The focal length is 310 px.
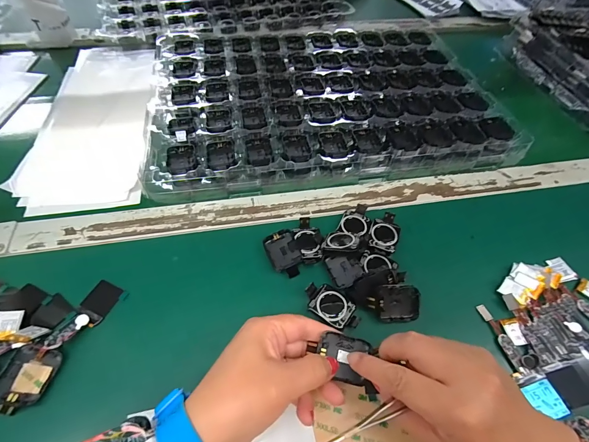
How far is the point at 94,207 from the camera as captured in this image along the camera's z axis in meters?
0.358

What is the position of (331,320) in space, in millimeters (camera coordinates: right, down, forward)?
(34, 92, 284)

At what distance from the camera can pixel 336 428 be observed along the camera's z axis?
0.800 feet

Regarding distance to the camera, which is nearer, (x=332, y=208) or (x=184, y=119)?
(x=332, y=208)

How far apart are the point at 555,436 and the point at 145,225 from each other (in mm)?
383

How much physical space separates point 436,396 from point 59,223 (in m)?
0.387

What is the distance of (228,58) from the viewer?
49.8 cm

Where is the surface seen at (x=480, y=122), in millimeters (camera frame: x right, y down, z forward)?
(261, -138, 432)

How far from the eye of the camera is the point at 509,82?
2.027 ft

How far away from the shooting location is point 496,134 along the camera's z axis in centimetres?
41.2

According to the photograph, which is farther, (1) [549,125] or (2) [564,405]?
(1) [549,125]

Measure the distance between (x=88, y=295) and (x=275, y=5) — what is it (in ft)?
2.234

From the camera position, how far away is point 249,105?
16.93 inches

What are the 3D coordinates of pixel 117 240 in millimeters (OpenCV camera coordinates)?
(-188, 21, 328)

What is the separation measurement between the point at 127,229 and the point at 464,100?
1.621ft

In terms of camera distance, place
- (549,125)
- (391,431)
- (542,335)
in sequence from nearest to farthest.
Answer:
(391,431), (542,335), (549,125)

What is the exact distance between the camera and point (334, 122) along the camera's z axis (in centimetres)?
41.2

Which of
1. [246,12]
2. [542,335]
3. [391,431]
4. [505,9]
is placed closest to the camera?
[391,431]

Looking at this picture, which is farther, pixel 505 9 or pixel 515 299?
pixel 505 9

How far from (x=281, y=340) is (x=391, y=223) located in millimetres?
194

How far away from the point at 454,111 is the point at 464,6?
0.458 m

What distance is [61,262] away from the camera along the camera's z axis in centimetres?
31.0

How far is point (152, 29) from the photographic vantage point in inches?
22.78
